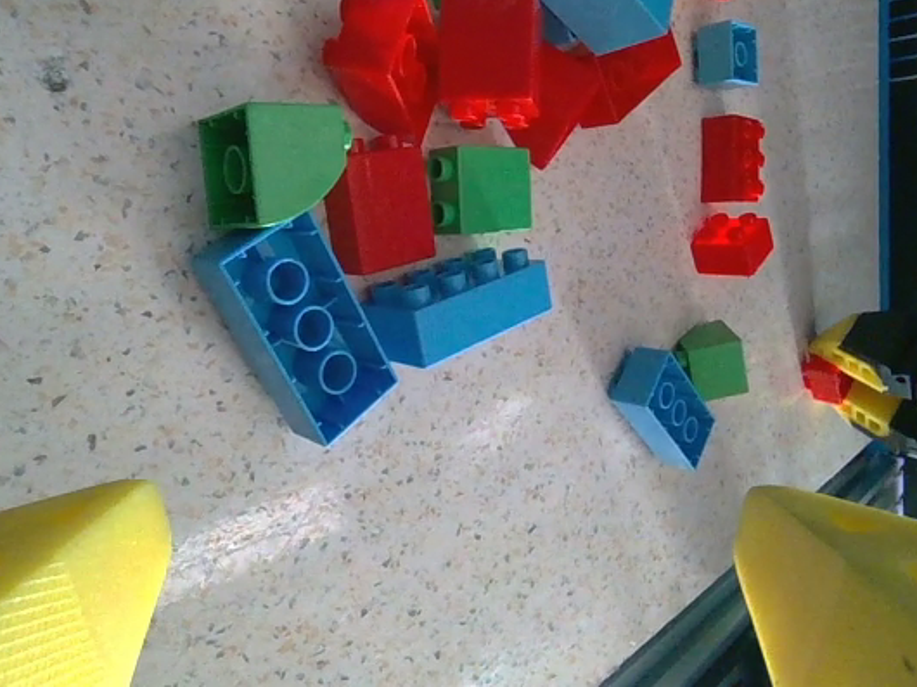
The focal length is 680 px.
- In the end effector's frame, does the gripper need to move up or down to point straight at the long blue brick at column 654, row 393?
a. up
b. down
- b
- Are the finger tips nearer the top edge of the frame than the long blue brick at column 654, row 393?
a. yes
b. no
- b
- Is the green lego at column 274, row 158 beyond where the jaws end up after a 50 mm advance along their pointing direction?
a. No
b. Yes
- b
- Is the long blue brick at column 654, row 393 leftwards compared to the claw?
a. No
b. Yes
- a
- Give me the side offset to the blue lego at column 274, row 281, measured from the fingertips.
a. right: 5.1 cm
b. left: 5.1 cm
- b
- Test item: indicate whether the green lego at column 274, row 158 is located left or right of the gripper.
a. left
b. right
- a
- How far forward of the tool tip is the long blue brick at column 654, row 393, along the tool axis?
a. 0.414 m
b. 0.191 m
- b
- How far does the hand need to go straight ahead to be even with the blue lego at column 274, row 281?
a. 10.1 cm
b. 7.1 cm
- a
